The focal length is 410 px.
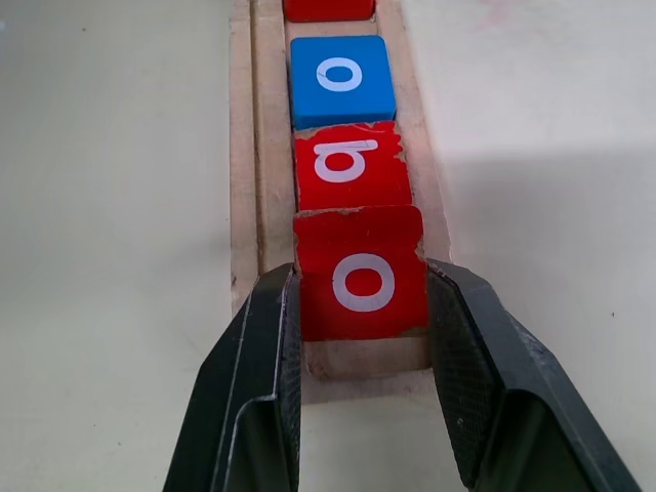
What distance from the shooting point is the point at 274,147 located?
4.73 inches

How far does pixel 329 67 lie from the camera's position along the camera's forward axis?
12.5cm

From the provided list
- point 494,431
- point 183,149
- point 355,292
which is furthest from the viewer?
point 183,149

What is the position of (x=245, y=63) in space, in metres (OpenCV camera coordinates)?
(-0.025, -0.059, 0.131)

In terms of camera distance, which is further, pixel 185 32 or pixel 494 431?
pixel 185 32

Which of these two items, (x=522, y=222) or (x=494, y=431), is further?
(x=522, y=222)

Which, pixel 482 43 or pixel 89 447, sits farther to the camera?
pixel 482 43

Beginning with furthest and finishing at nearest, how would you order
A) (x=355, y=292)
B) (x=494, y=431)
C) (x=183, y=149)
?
(x=183, y=149), (x=355, y=292), (x=494, y=431)

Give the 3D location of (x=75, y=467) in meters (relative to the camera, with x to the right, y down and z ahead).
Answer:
(-0.059, 0.053, 0.096)

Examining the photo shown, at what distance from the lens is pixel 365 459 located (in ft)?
0.301

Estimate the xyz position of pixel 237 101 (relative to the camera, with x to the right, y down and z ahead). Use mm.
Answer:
(-27, -45, 126)

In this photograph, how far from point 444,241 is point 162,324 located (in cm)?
7.9

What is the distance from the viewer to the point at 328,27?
14.0cm

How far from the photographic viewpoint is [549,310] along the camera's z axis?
0.109 meters

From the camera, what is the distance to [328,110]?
11.9cm

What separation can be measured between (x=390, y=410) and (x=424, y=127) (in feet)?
0.267

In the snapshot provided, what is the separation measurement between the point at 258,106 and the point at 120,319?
0.074 m

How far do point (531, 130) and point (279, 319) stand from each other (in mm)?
106

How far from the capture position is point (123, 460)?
9.6 centimetres

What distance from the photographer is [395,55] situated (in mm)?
132

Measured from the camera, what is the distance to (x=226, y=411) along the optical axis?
5.7 cm

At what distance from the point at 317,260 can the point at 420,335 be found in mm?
31

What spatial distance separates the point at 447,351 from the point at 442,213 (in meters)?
0.044
